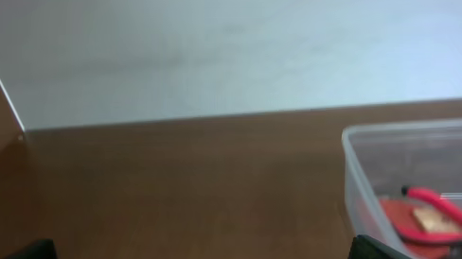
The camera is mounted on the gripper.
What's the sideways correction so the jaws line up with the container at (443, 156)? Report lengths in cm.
Right 26.7 cm
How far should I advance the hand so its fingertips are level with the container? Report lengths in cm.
Approx. 23.0 cm
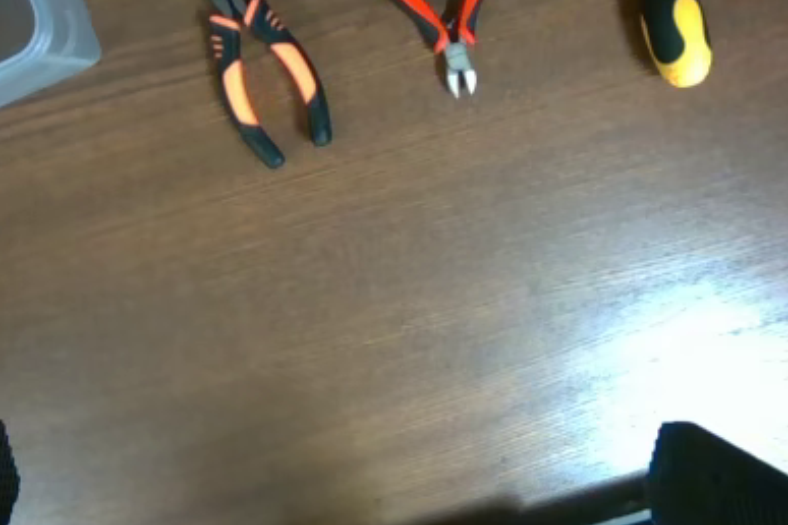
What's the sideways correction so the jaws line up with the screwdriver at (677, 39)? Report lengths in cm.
Right 18.6 cm
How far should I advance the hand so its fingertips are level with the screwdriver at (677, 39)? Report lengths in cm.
Approx. 29.2 cm
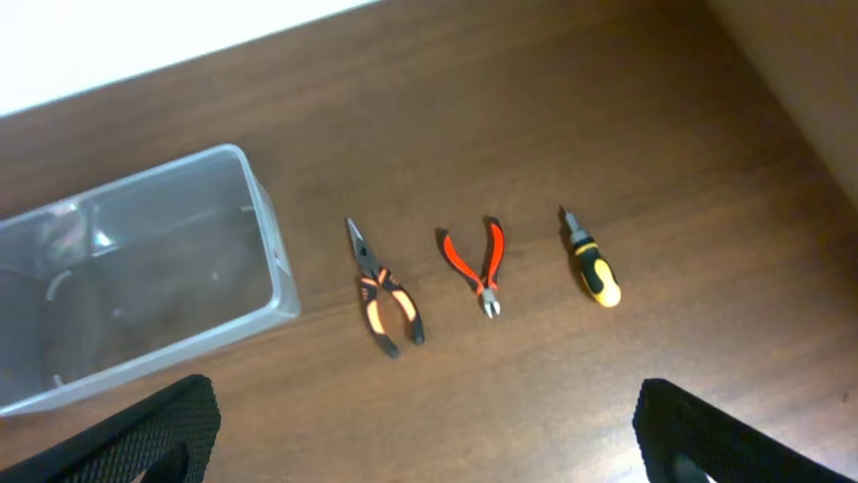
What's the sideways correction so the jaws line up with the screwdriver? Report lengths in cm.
Right 18.2 cm
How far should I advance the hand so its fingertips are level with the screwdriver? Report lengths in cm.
Approx. 32.9 cm
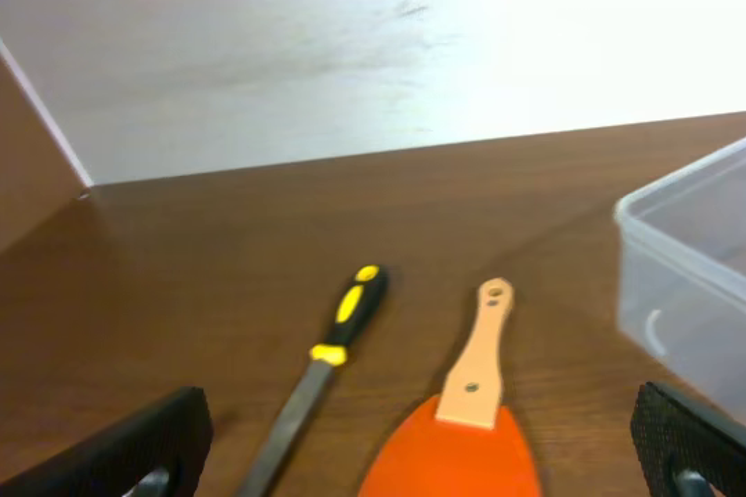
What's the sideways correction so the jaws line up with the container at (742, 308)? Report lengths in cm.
Right 14.9 cm
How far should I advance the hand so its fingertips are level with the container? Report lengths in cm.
Approx. 10.4 cm
